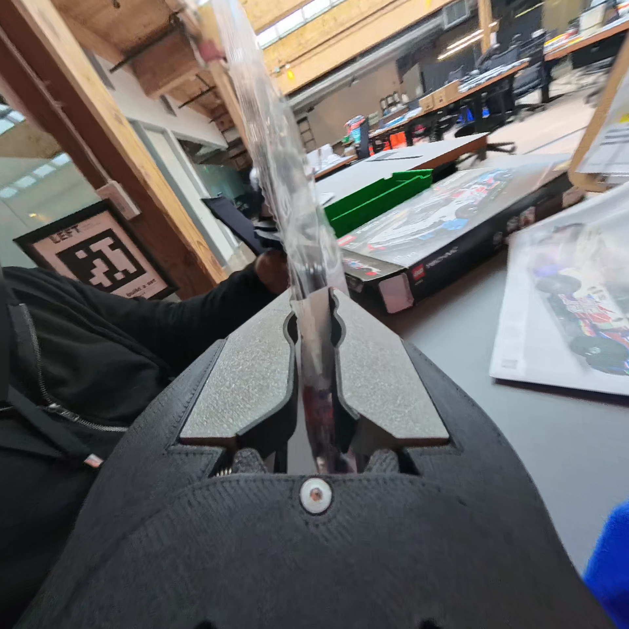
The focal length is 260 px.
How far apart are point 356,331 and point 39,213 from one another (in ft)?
13.097

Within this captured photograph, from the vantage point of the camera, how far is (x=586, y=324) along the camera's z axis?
0.860 feet

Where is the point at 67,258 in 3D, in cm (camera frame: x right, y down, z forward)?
(-67.5, -15.4, 72.3)

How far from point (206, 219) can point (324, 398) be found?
5.560m

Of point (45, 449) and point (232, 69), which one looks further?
point (45, 449)

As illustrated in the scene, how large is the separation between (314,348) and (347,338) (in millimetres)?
29

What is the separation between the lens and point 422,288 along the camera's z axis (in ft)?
1.307

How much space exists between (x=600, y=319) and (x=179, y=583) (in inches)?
14.71

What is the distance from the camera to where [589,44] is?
150.6 cm

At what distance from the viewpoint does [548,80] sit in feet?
13.556

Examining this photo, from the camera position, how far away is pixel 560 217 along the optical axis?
0.357 meters

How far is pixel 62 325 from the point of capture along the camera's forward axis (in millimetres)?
374

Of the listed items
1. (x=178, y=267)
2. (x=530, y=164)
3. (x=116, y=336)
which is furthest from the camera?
(x=178, y=267)

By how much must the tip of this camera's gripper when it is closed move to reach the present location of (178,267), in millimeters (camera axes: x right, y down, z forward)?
(-549, -174, 912)

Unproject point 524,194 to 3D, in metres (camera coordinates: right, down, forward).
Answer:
(0.328, -0.187, 0.413)

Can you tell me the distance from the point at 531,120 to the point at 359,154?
112.71 inches

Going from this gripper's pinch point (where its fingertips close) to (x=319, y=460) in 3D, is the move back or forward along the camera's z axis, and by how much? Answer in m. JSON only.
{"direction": "back", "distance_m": 0.026}

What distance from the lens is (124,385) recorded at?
0.382 meters

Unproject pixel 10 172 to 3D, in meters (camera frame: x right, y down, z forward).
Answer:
(-3.072, -1.433, 2.668)

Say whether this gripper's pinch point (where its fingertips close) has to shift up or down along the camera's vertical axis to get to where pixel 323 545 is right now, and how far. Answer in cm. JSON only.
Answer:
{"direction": "down", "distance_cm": 5.2}

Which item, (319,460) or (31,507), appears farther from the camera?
(31,507)

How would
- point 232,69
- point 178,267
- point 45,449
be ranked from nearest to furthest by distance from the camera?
point 232,69
point 45,449
point 178,267

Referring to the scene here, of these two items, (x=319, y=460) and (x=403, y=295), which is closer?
(x=319, y=460)

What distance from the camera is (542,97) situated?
4.428 m

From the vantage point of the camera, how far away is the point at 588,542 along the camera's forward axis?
15.9cm

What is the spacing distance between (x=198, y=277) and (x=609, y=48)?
247.8 centimetres

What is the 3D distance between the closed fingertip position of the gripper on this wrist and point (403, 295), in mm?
278
